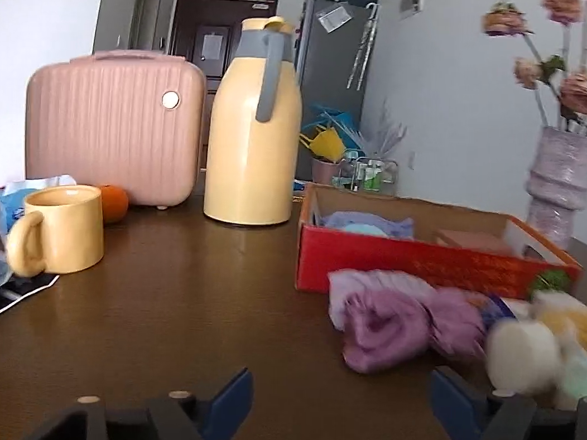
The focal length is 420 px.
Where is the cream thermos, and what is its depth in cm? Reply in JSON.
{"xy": [253, 132], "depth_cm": 55.3}
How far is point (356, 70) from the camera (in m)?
2.984
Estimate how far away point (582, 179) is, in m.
0.710
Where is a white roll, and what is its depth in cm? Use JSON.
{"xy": [522, 353], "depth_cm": 29.6}
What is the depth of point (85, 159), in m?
0.540
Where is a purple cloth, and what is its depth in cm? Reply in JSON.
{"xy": [390, 325], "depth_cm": 32.2}
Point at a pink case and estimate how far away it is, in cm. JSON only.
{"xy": [114, 124], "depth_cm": 53.3}
